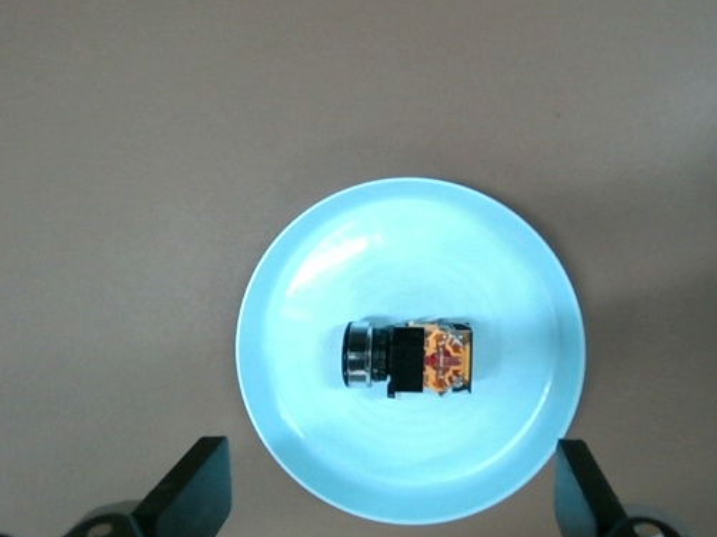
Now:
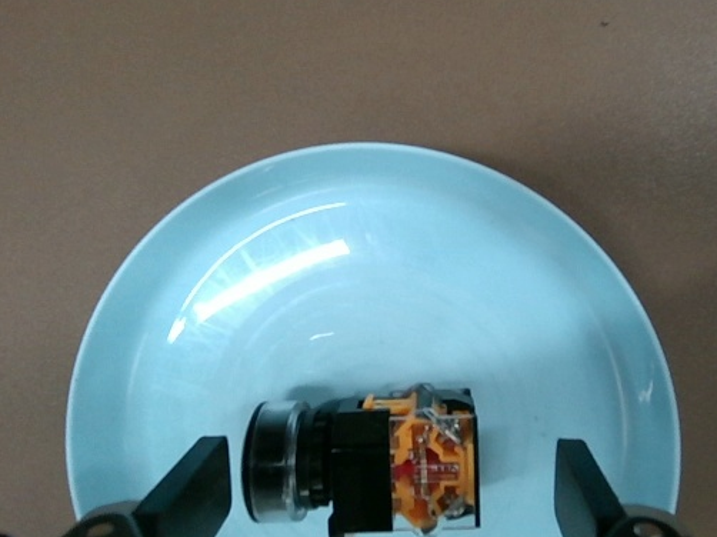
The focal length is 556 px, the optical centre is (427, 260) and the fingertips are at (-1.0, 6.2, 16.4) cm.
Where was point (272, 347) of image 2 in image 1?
[353, 292]
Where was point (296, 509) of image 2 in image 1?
[370, 379]
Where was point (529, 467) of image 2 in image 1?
[500, 372]
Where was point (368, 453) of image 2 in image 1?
[411, 349]
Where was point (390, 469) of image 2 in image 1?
[423, 358]
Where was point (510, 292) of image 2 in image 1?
[495, 267]
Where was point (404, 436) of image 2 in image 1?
[432, 340]
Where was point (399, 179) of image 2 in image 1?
[434, 199]
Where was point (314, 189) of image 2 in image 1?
[383, 201]
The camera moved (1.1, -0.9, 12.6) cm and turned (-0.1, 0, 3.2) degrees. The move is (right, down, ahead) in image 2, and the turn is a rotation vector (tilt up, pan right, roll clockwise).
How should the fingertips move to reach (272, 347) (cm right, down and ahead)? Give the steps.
Match in image 1: (353, 292)
Lens distortion: small
With the camera's turn undone = (353, 292) rotated by (0.1, 0, -3.2) degrees = (355, 295)
Disparity in x = 355 - 272 = 83 px
Pixels from centre = 355 - 427 = -72 px
Depth = (focal length × move right - pixels from centre × move ahead) / disparity = (556 × 1.1 - (-72) × 12.6) / 83 = (611.6 - (-907.2)) / 83 = 1518.8 / 83 = 18.3 cm
Right of the camera = (x - centre x) × depth / focal length = (272 - 427) × 18.3 / 556 = -5.1 cm
Down from the camera = (y - centre y) × depth / focal length = (347 - 260) × 18.3 / 556 = 2.9 cm
Offset = (right, down, depth) - fingertips = (-5.1, 2.9, 18.3) - (-1.0, 6.2, 16.4) = (-4.1, -3.3, 1.9) cm
Between the fingers? no
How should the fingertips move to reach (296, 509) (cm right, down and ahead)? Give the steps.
Match in image 1: (370, 379)
Lens distortion: small
With the camera's turn undone = (370, 379) rotated by (0.1, 0, -3.2) degrees = (377, 381)
Disparity in y = 381 - 509 = -128 px
Pixels from centre = 381 - 260 = 121 px
Depth = (focal length × move down - pixels from centre × move ahead) / disparity = (556 × (-0.9) - 121 × 12.6) / (-128) = (-500.4 - 1524.6) / (-128) = -2025 / (-128) = 15.8 cm
Right of the camera = (x - centre x) × depth / focal length = (296 - 427) × 15.8 / 556 = -3.7 cm
Down from the camera = (y - centre y) × depth / focal length = (509 - 260) × 15.8 / 556 = 7.1 cm
Offset = (right, down, depth) - fingertips = (-3.7, 7.1, 15.8) - (-1.0, 6.2, 16.4) = (-2.7, 0.9, -0.6) cm
Between the fingers? maybe
